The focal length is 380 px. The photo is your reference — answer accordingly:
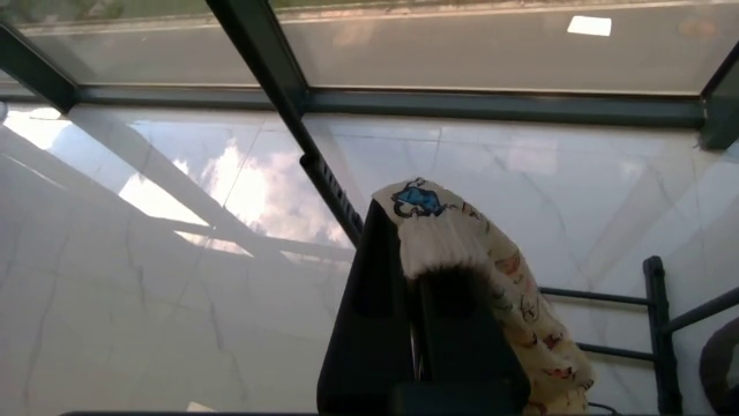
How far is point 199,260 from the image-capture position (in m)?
1.31

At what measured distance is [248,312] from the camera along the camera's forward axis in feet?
3.95

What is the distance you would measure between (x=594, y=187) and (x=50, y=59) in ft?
7.10

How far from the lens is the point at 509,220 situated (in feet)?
3.84

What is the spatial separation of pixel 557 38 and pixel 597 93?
275 millimetres

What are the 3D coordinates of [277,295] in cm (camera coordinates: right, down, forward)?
(-28.4, 27.9, 120.7)

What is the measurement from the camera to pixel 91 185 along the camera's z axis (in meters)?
1.56

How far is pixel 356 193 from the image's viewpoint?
1306 mm

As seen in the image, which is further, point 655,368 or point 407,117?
point 407,117

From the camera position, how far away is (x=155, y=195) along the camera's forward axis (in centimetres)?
146.1

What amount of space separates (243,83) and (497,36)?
964mm

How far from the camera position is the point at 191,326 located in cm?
122.6

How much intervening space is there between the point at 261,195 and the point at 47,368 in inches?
36.50

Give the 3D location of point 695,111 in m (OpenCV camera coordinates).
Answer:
(0.985, -0.290, 1.118)

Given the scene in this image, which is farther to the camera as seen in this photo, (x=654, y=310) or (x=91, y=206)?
(x=91, y=206)

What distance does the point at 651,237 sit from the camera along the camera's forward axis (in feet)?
3.54

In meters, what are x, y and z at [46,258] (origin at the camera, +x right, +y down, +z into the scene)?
(-1.254, 0.196, 1.466)

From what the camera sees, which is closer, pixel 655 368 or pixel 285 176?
pixel 655 368

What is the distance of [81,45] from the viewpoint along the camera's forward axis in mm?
1429

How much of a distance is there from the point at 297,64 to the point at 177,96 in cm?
58.0

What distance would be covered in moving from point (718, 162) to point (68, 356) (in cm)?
216.3
